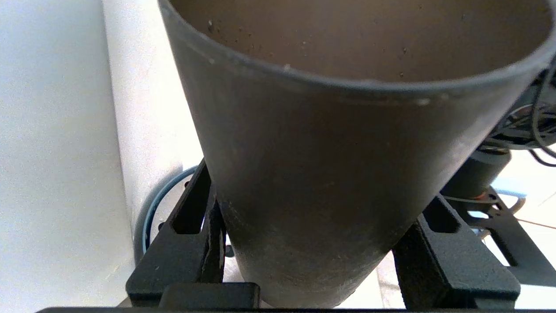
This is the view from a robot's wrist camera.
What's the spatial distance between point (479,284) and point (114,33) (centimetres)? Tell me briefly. That's roughly 13.0 cm.
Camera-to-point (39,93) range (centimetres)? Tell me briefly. About 7.9 cm.
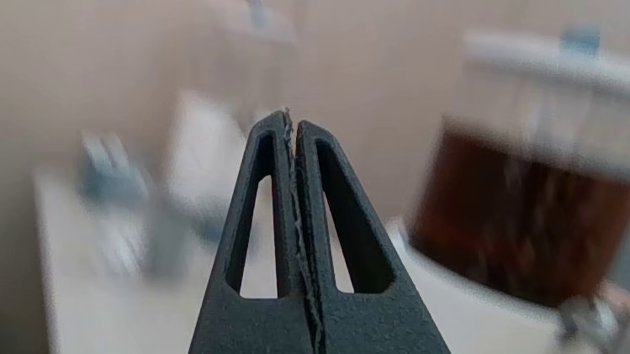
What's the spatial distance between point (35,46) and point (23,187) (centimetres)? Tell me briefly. That's roughly 32.9 cm.
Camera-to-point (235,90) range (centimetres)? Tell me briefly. About 117.5 cm.
